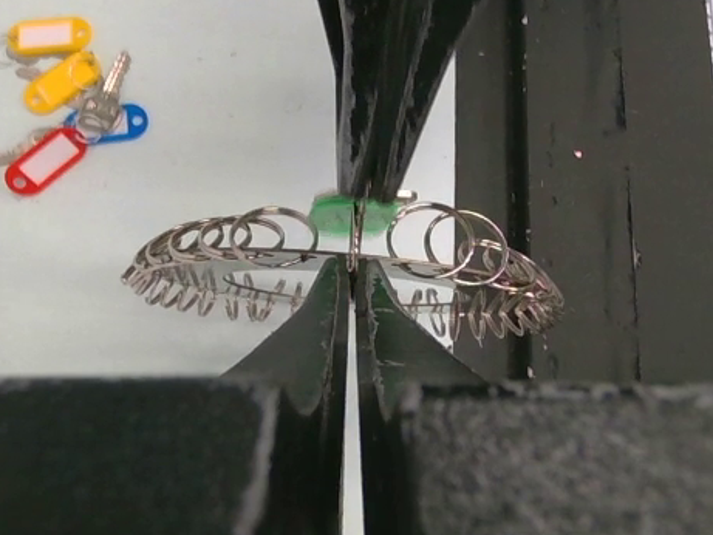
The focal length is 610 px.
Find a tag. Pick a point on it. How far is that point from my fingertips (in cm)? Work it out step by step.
Where the fingertips would meet: at (351, 269), depth ~ 14.9 cm
Tag: at (61, 150), depth ~ 33.9 cm
Ahead = object depth - fingertip depth = 33.9 - 14.9 = 19.0 cm
Right of the fingertips ~ -16.6 cm
Down from the fingertips ~ -4.4 cm
Total distance = sqrt(ahead**2 + right**2 + down**2) = sqrt(19.0**2 + (-16.6)**2 + (-4.4)**2) = 25.6 cm
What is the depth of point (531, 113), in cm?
36.5
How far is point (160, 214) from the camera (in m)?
0.342
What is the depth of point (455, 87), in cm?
37.6
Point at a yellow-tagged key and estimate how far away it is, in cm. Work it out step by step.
Location: (56, 85)
Edge pixels: (27, 106), (96, 60)
Apparent size = sqrt((96 - 27)**2 + (106 - 60)**2) = 83 px
Actual size ~ 4.8 cm
Depth = focal length * actual size / apparent size = 610 * 4.8 / 83 = 35.3 cm
